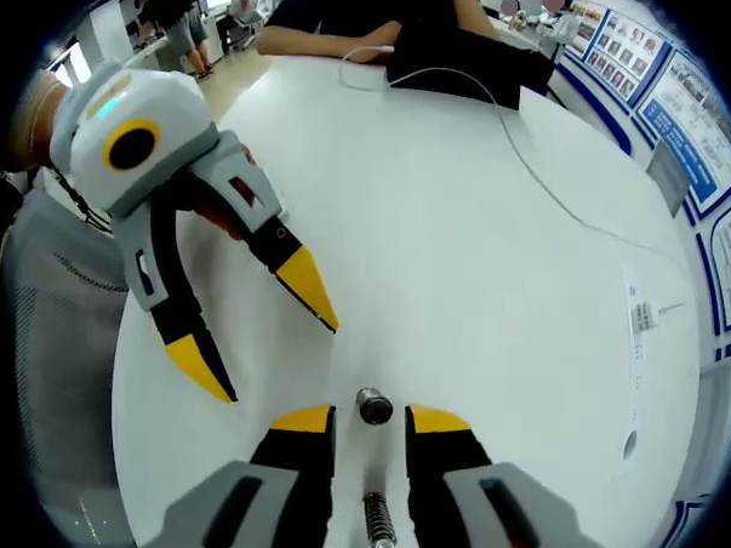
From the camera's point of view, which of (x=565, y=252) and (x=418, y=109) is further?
(x=418, y=109)

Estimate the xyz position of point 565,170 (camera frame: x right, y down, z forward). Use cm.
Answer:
(29.4, -15.9, 27.1)

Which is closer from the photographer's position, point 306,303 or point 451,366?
point 306,303

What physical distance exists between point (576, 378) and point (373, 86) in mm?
436

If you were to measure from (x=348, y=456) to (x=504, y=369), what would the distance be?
0.438 ft

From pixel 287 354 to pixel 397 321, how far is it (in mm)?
80

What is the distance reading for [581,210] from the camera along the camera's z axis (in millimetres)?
243

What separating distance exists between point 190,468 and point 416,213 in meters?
0.290

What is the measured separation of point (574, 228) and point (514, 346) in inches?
7.11

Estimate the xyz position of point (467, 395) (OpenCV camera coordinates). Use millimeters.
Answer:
(74, 88, 161)

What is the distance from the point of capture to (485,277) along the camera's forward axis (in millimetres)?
196

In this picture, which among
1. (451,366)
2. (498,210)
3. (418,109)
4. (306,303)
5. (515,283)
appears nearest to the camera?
(306,303)

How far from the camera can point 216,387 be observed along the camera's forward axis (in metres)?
0.115

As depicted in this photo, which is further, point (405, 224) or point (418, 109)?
point (418, 109)

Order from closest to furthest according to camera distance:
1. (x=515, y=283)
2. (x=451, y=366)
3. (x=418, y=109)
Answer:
1. (x=451, y=366)
2. (x=515, y=283)
3. (x=418, y=109)

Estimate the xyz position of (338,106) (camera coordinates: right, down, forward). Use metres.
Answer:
(-0.035, -0.214, 0.274)

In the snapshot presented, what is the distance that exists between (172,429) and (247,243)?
169 millimetres

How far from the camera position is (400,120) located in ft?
0.876

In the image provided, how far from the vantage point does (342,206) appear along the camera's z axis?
8.37 inches

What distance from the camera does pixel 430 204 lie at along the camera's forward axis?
0.721 ft

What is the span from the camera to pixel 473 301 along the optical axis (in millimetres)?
188

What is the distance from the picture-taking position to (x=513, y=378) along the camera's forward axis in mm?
166

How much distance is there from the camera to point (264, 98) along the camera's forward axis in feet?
0.926
